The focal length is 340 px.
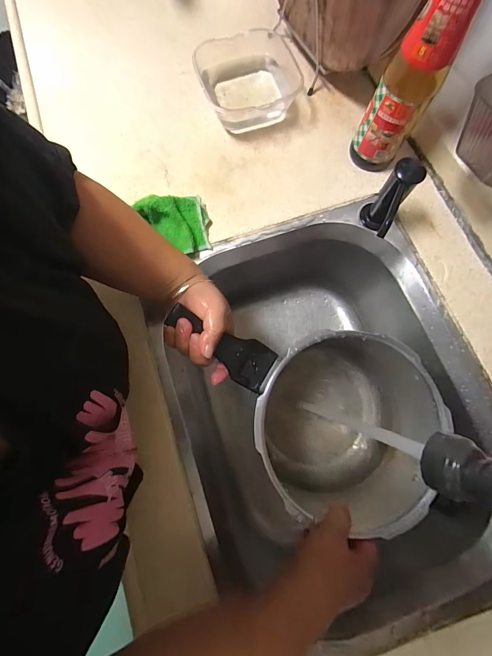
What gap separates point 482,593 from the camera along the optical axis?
1.353 ft

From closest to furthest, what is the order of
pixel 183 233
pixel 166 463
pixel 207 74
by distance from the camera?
1. pixel 166 463
2. pixel 183 233
3. pixel 207 74

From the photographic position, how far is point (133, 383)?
0.412 metres

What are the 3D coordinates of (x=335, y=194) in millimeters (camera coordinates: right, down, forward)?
(137, -208, 507)

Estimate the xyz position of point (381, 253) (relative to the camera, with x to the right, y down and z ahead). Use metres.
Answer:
(0.203, -0.115, 0.510)

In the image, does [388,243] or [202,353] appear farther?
[388,243]

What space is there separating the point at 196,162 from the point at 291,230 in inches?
7.55

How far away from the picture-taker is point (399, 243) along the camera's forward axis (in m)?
0.495

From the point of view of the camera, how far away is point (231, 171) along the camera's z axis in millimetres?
509

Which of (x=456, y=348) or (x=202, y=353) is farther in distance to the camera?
(x=456, y=348)

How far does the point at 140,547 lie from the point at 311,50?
2.476ft

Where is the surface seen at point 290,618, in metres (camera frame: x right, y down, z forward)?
(0.034, 0.231, 0.297)

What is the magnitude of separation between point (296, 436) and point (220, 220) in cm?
33.8

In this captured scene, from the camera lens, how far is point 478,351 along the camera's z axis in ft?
1.530

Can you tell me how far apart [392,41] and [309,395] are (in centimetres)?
47.6

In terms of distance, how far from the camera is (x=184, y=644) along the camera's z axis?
0.288 metres

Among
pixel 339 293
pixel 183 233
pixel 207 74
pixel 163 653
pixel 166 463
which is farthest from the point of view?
pixel 339 293

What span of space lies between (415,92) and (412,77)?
18mm

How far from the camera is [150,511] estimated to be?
39.4 cm

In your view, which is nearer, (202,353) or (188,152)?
(202,353)

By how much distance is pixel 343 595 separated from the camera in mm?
329

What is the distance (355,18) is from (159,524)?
0.693 m

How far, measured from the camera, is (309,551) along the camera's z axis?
34.1cm
